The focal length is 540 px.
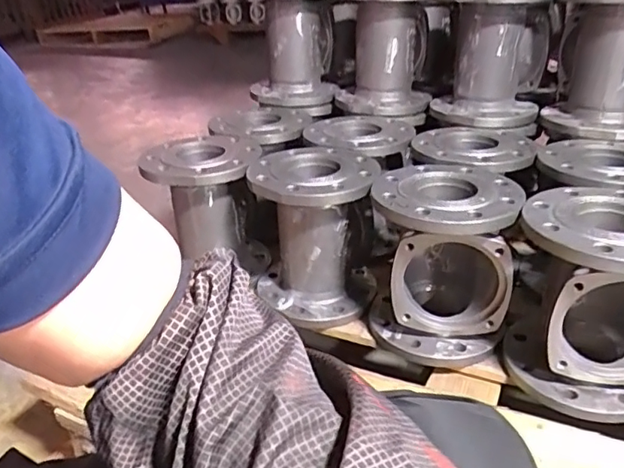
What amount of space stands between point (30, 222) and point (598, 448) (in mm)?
637

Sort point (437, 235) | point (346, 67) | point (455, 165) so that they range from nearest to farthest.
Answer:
point (437, 235)
point (455, 165)
point (346, 67)

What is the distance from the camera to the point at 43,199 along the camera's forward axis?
192mm

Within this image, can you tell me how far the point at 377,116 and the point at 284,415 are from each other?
843mm

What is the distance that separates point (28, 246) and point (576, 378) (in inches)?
25.63

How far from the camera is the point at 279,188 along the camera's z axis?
0.746 m

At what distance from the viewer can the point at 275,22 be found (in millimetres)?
1069

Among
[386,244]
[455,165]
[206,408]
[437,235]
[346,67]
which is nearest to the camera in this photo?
[206,408]

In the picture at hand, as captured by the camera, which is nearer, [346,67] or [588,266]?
[588,266]

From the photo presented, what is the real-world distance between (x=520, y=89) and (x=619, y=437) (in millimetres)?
619

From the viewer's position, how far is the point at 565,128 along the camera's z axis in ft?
2.864

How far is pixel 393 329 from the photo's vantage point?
782 mm

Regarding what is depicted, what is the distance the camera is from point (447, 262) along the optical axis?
0.822m

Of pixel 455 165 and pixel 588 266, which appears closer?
pixel 588 266

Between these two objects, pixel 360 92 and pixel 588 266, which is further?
pixel 360 92

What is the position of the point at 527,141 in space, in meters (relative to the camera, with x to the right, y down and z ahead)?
(0.345, -0.149, 0.872)

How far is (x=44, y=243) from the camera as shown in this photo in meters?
0.191

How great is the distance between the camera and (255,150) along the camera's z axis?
88.7 centimetres

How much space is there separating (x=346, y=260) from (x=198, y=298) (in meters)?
0.612

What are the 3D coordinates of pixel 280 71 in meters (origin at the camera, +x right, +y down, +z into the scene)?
(-0.066, -0.335, 1.120)

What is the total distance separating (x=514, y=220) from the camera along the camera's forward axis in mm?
657

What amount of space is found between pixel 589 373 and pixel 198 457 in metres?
0.588

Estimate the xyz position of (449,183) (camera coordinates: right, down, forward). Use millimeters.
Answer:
(186, -69, 739)
